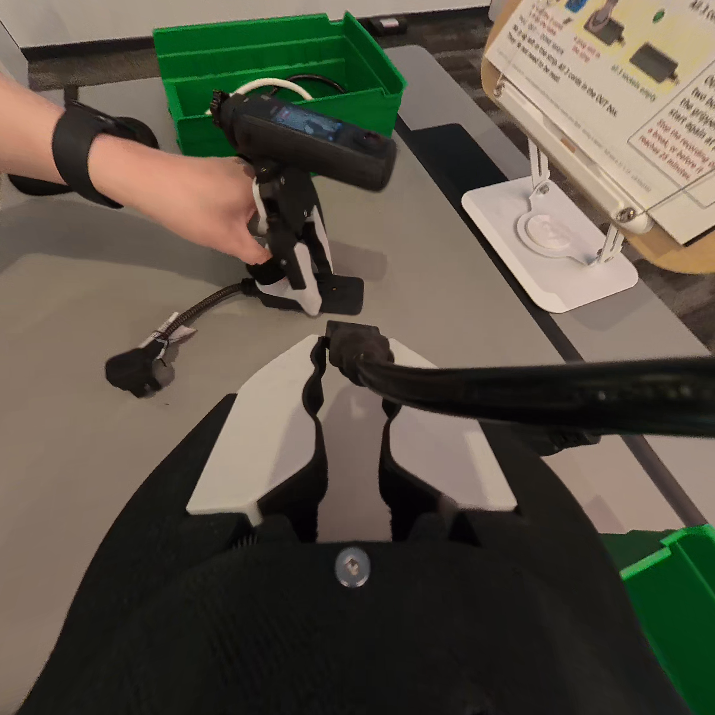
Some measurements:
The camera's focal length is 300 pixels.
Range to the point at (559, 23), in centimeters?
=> ~27.3 centimeters
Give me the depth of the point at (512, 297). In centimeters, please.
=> ~37.9 centimeters
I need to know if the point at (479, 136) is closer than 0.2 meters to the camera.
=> nope
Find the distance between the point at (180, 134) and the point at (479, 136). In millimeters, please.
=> ~466 millimeters
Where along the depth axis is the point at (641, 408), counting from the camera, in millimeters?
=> ~36 millimeters
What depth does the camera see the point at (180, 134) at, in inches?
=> ~13.2 inches
